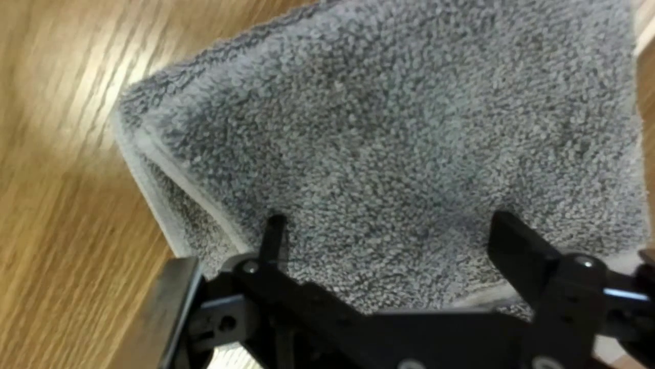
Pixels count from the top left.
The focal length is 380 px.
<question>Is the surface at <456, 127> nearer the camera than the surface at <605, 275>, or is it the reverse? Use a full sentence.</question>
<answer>In the comparison between the surface at <456, 127> and the surface at <605, 275>, the closer to the camera is the surface at <605, 275>.</answer>
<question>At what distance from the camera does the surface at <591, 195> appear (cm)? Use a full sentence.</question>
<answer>The depth at the surface at <591, 195> is 16.0cm.</answer>
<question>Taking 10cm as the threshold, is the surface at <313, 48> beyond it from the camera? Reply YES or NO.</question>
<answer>YES.</answer>
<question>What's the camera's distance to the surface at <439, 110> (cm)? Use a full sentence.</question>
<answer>The distance between the lens and the surface at <439, 110> is 14.6cm.</answer>
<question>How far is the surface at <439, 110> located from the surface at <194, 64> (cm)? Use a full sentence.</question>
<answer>The surface at <439, 110> and the surface at <194, 64> are 9.3cm apart.</answer>
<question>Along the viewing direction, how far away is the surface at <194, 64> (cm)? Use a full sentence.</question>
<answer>The depth of the surface at <194, 64> is 13.6cm.</answer>
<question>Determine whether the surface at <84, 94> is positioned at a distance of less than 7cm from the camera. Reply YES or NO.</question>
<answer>NO.</answer>
